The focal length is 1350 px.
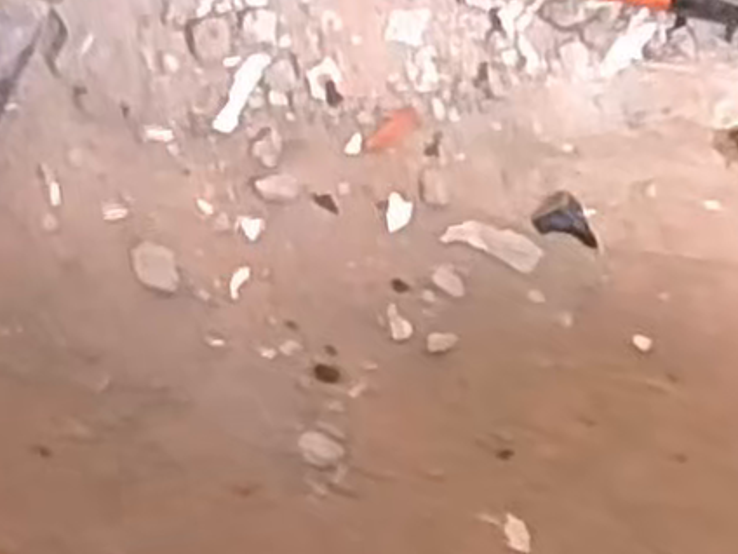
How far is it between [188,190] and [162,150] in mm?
20

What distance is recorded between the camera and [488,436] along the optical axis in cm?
51.8

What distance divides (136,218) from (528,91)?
0.542ft

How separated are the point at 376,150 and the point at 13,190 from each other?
0.150 m

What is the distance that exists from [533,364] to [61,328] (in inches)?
7.42

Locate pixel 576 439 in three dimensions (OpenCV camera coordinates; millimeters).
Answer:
(80, 62, 515)

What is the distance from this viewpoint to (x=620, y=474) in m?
0.512

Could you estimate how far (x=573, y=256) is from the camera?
52.3cm

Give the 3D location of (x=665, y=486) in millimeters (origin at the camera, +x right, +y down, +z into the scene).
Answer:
(113, 80, 509)

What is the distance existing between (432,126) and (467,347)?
0.089 m

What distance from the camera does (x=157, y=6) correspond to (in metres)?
0.551

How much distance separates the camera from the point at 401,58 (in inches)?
21.36

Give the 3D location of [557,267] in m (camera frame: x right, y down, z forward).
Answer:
(0.074, -0.004, 0.523)

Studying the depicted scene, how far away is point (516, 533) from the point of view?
20.13 inches

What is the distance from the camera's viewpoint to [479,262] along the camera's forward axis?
20.73 inches

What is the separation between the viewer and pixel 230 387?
1.749 ft

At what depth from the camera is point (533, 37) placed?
1.768 feet

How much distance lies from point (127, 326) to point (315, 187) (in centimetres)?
9.3
